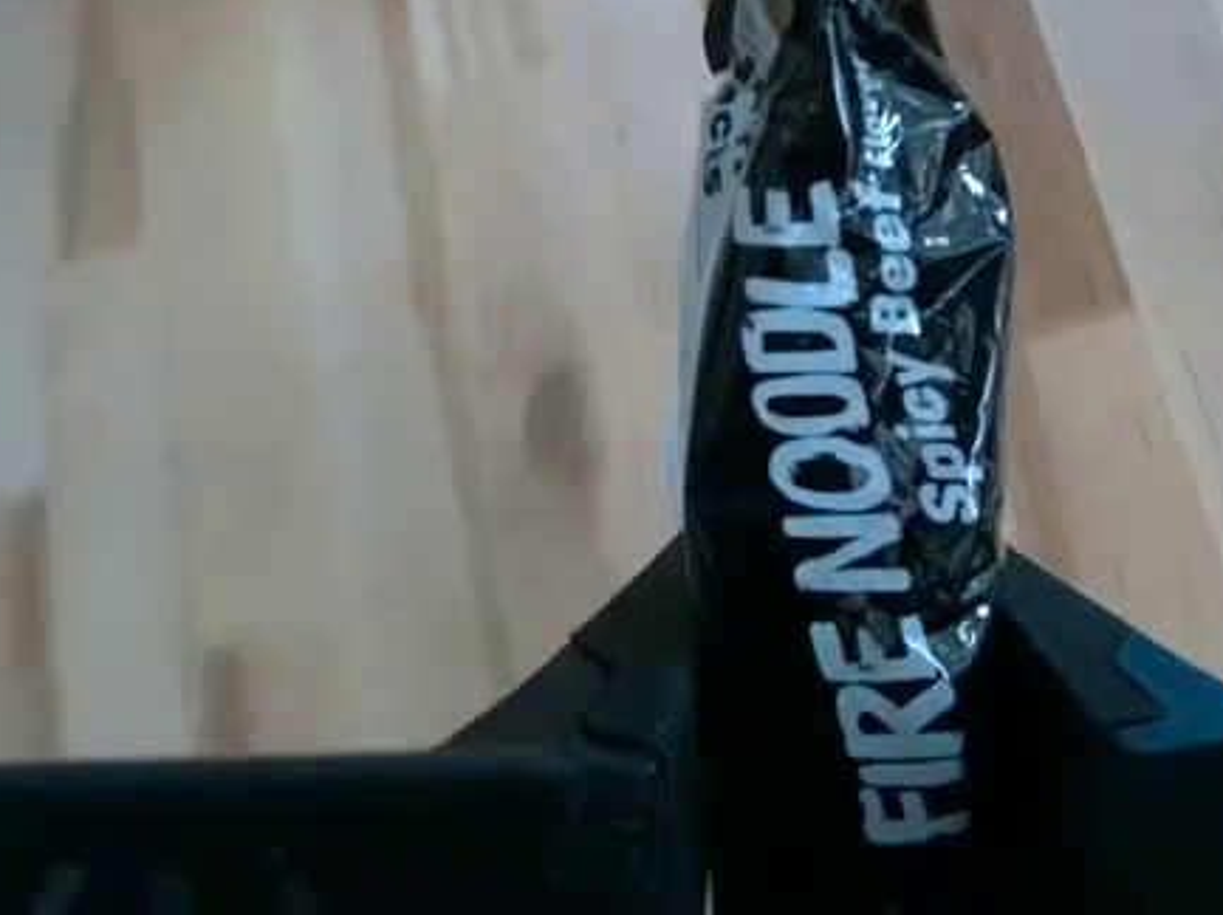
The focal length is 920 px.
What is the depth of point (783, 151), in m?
0.07
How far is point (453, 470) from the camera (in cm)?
24.9
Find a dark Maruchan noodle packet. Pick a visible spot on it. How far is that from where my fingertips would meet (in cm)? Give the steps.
Where the fingertips would meet: pixel (830, 566), depth ≈ 10.9 cm
Dark Maruchan noodle packet: pixel (851, 218), depth ≈ 7.2 cm
Forward = object depth - fingertip depth = 7.2 - 10.9 = -3.7 cm
Right of the fingertips ≈ -0.2 cm
Down from the fingertips ≈ -3.3 cm
Total distance = sqrt(forward^2 + right^2 + down^2) = sqrt((-3.7)^2 + (-0.2)^2 + (-3.3)^2) = 5.0 cm
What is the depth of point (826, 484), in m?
0.07
